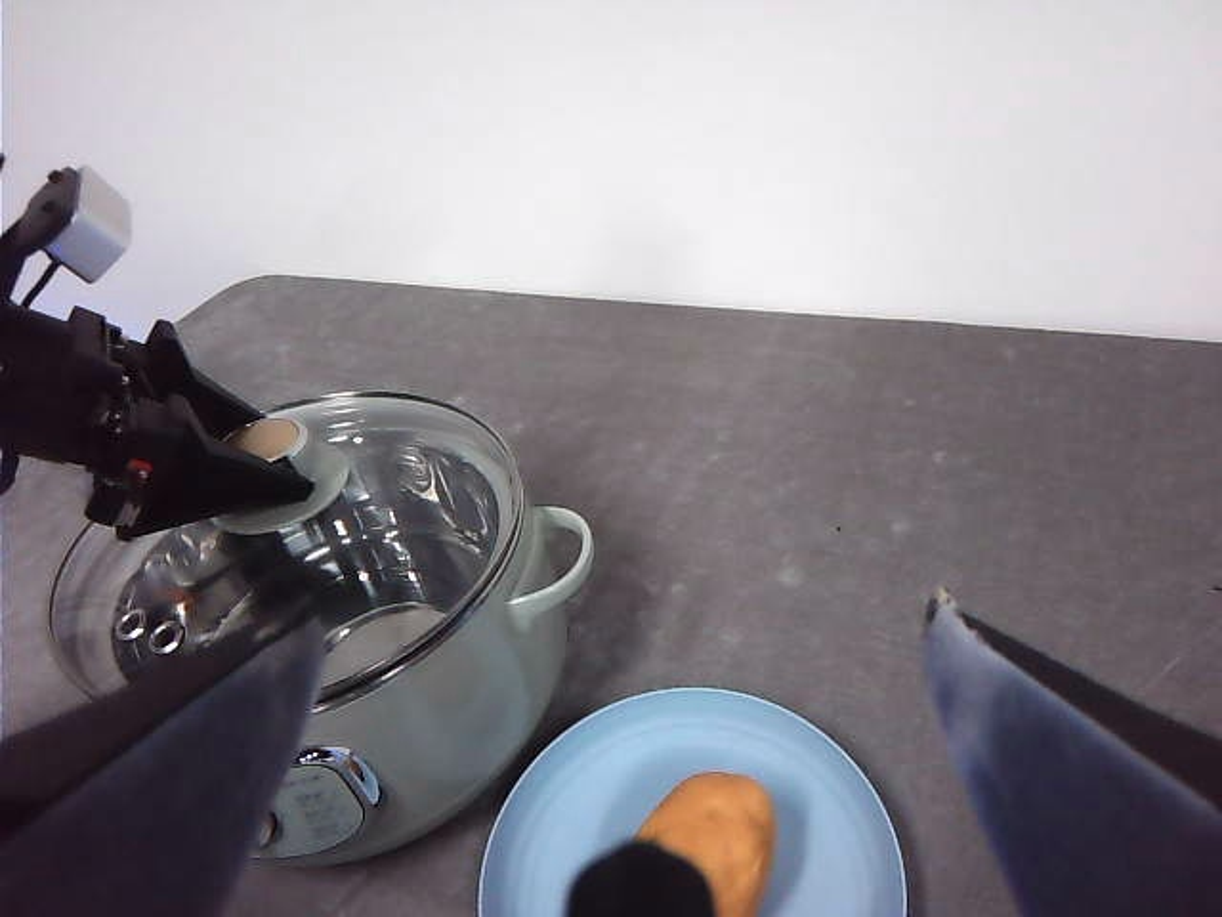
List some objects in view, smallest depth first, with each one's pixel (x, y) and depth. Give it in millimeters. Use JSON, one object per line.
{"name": "light blue plate", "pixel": [592, 788], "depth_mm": 465}
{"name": "white electric cooking pot", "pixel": [440, 593], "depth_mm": 551}

